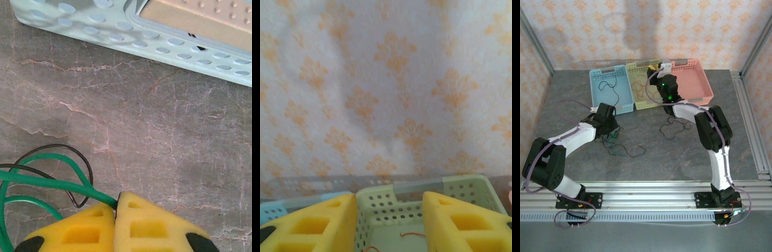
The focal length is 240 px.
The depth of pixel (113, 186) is 15 cm.
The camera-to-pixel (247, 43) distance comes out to 9 cm.
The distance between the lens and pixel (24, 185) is 14 cm.
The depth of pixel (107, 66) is 16 cm.
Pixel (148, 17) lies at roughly 8 cm from the camera.
